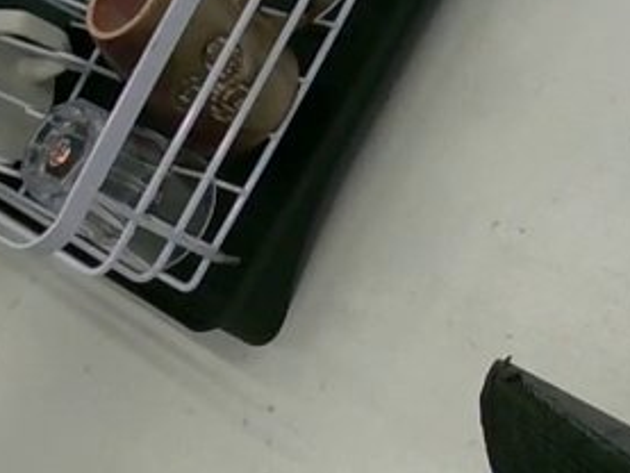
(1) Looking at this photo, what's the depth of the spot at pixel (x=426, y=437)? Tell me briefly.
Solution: Seen from the camera, the spot at pixel (x=426, y=437) lies at a depth of 14.6 in.
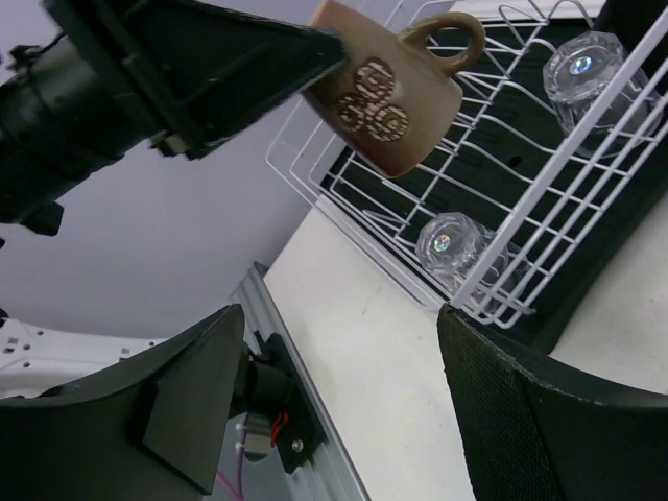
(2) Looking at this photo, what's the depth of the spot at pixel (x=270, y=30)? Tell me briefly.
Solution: Seen from the camera, the spot at pixel (x=270, y=30) lies at a depth of 7.3 in.
